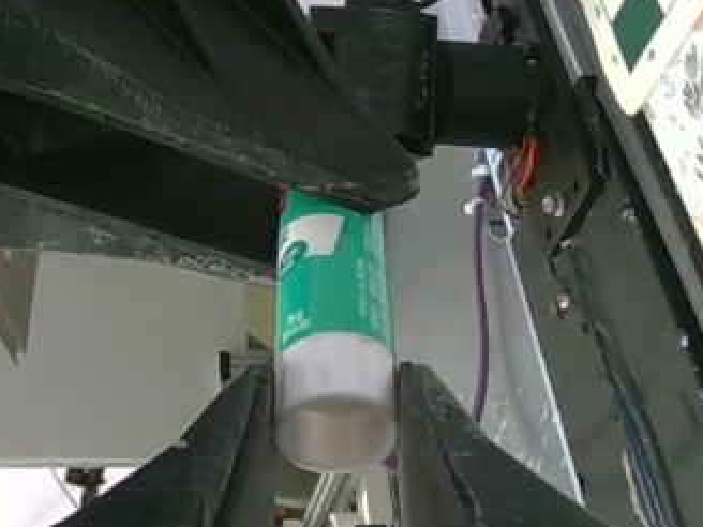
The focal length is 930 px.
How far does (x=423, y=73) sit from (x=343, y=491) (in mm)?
572

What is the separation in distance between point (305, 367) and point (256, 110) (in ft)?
0.167

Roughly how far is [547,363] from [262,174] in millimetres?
402

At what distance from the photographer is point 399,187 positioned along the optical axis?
6.50 inches

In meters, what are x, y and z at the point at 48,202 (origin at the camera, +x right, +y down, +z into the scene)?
(-0.058, -0.012, 0.178)

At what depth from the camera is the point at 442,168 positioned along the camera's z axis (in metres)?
0.743

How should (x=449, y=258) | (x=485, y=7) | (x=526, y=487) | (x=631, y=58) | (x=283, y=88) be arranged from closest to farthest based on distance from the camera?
(x=526, y=487) < (x=283, y=88) < (x=631, y=58) < (x=485, y=7) < (x=449, y=258)

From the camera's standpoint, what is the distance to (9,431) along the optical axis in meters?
2.327

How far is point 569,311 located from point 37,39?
40.3 centimetres

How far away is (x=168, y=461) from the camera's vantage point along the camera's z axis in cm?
9.8

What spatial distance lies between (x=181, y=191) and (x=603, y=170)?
33.8 cm

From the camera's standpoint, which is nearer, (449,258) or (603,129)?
(603,129)

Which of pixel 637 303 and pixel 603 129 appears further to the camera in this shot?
pixel 603 129

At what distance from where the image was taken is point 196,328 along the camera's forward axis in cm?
256.6

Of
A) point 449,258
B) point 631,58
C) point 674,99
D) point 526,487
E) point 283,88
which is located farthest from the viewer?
point 449,258

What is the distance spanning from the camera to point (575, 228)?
0.510 meters

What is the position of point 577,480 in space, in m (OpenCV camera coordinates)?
(0.121, 0.117, 0.498)

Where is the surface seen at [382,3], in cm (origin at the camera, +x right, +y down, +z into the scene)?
(1.7, -14.5, 51.5)

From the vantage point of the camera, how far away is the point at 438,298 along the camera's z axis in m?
0.738

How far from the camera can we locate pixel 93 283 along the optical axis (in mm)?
2566

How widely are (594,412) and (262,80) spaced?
0.357 meters

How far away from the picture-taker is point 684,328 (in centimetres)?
41.4
